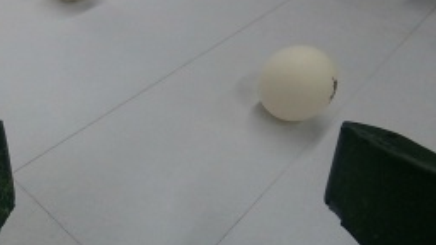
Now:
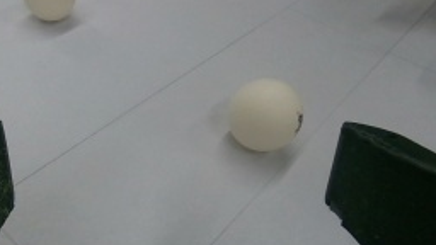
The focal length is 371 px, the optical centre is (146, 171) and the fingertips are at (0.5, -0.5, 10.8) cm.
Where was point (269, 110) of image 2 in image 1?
[301, 77]
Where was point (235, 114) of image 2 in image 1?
[266, 84]
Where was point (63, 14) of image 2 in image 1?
out of view
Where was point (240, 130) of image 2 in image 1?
[271, 100]
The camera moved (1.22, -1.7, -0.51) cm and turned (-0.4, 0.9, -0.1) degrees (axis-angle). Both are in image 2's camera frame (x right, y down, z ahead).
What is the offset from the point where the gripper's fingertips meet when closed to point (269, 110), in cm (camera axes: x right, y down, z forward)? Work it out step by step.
Same point in image 1: (301, 77)
Lens distortion: small
Corrected for the turn = (301, 77) rotated by (0.4, -0.9, 0.1) degrees = (295, 75)
Shift in y = 75 - 110 = -35 px
Pixels from centre = 75 - 171 = -96 px
Depth = (focal length × move down - pixels from centre × move ahead) / shift = (371 × (-1.7) - (-96) × (-0.51)) / (-35) = (-630.7 - 48.96) / (-35) = -679.66 / (-35) = 19.4 cm
Right of the camera = (x - centre x) × depth / focal length = (269 - 146) × 19.4 / 371 = 6.4 cm
Down from the camera = (y - centre y) × depth / focal length = (110 - 171) × 19.4 / 371 = -3.2 cm
Offset = (right, down, depth) - fingertips = (6.4, -3.2, 19.4) - (0.5, -0.5, 10.8) = (5.9, -2.7, 8.6) cm
Between the fingers? no
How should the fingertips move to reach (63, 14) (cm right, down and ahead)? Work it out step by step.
Same point in image 1: out of view, so can't triangulate
Estimated depth ≈ 28.0 cm
Right of the camera ≈ -6.3 cm
Down from the camera ≈ -12.0 cm
Offset = (right, down, depth) - fingertips = (-6.3, -12.0, 28.0) - (0.5, -0.5, 10.8) = (-6.8, -11.5, 17.2) cm
Between the fingers? no
